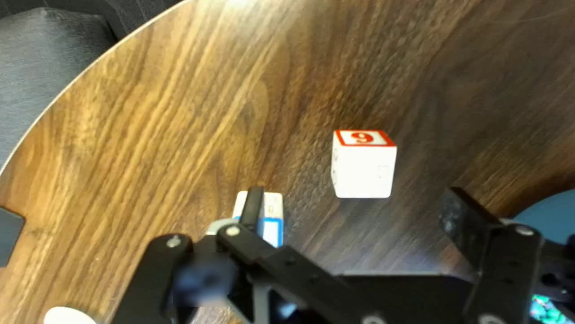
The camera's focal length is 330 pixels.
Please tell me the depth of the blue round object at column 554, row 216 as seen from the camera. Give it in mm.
The camera is separated from the blue round object at column 554, row 216 by 186 mm.
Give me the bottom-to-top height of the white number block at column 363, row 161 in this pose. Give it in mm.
The white number block at column 363, row 161 stands 31 mm high.
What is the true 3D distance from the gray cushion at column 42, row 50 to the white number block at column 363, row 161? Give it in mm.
Taking depth into account, the gray cushion at column 42, row 50 and the white number block at column 363, row 161 are 932 mm apart.
